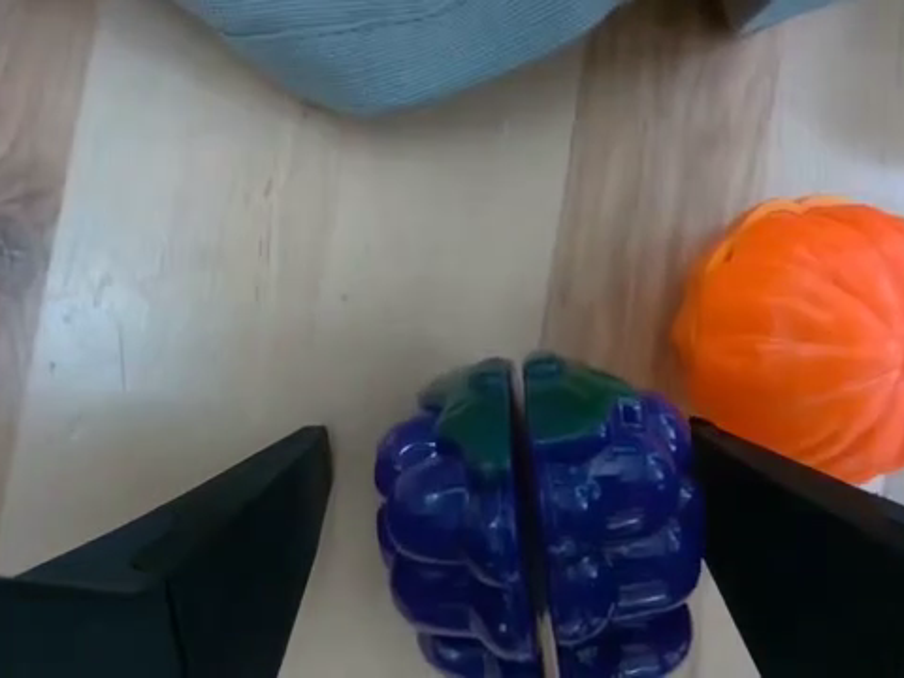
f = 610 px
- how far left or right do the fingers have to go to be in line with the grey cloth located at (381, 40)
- left: 1.9 cm
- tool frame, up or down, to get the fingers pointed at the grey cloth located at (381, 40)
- up
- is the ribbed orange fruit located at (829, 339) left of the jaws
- no
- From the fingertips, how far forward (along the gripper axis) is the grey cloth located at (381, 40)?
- about 0.8 cm
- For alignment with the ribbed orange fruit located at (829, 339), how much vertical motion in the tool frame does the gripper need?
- up: 2.3 cm
